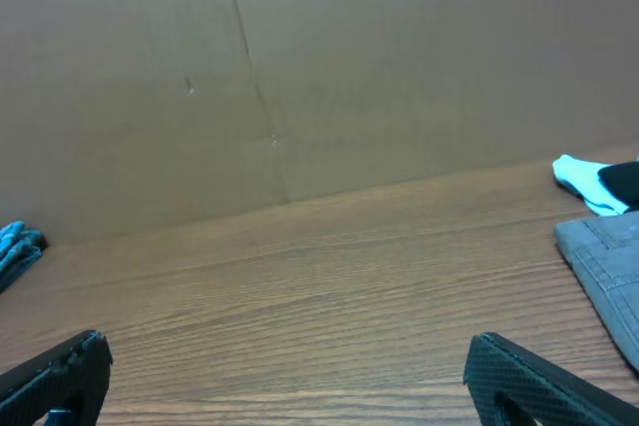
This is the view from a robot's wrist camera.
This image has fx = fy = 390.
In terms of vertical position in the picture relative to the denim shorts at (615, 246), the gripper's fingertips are further down.
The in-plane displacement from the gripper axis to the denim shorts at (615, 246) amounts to 11.1 in to the right and 3.6 in down.
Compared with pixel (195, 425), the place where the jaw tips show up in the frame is higher.
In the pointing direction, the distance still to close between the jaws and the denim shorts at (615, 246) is 8.5 in.
